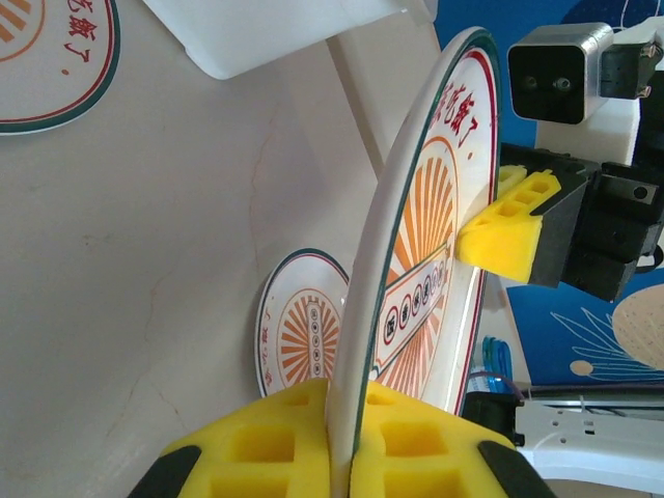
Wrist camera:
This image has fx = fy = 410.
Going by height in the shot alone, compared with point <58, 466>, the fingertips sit higher.
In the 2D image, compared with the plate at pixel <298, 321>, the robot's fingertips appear lower.
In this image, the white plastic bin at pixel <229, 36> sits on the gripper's left.
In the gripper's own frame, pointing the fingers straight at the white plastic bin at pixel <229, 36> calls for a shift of 77 mm to the left and 83 mm up.
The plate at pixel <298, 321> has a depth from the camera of 371 mm.
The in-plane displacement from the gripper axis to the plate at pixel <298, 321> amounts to 34 mm to the left and 148 mm down.
